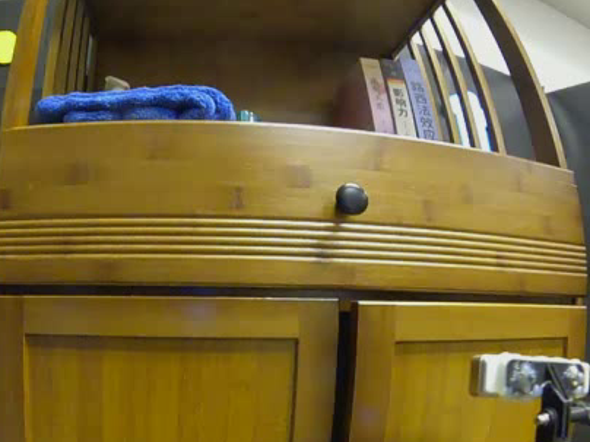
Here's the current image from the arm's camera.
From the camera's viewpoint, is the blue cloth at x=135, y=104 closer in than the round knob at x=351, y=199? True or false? false
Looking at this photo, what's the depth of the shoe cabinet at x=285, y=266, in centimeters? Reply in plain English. In this image, the depth of the shoe cabinet at x=285, y=266 is roughly 36.5 centimeters.
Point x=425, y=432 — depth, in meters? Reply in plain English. The distance between the lens and point x=425, y=432 is 0.365 meters.
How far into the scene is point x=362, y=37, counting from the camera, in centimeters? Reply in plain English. Point x=362, y=37 lies at roughly 86.9 centimeters from the camera.
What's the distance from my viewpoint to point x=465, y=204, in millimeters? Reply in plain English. The camera is separated from point x=465, y=204 by 418 millimeters.
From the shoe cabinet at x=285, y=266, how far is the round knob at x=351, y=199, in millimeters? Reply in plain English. The actual distance between the shoe cabinet at x=285, y=266 and the round knob at x=351, y=199 is close to 79 millimeters.
